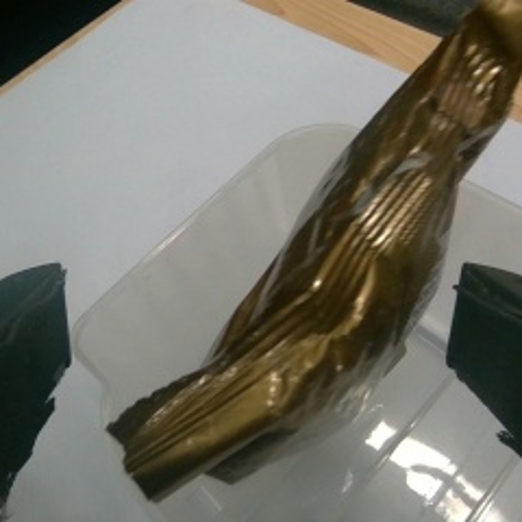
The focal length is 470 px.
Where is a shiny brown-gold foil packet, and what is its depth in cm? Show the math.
Location: (307, 346)
Edge pixels: (171, 493), (512, 94)
Apparent span = sqrt((512 - 171)**2 + (493 - 94)**2) = 525 px
Physical span ~ 7.4 cm
Depth = focal length * physical span / apparent span = 470 * 7.4 / 525 = 6.6 cm
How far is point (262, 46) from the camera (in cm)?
34.1
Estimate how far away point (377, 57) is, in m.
0.33
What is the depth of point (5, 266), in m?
0.29
